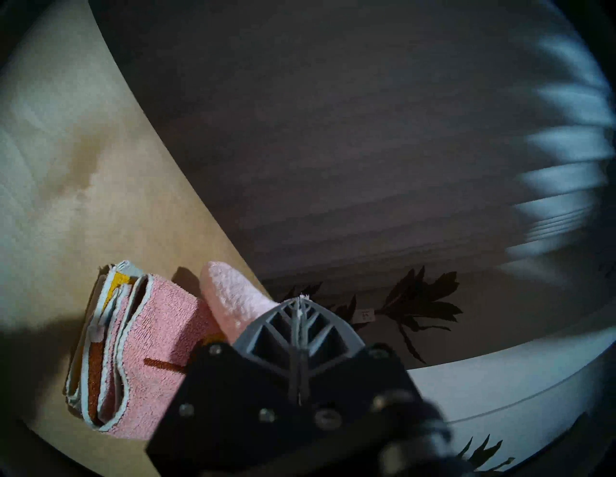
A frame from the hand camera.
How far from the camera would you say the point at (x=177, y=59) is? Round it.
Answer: 26 in
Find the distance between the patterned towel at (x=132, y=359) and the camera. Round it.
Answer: 7 in
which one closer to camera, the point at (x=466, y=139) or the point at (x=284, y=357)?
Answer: the point at (x=284, y=357)
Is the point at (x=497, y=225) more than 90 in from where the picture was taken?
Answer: no
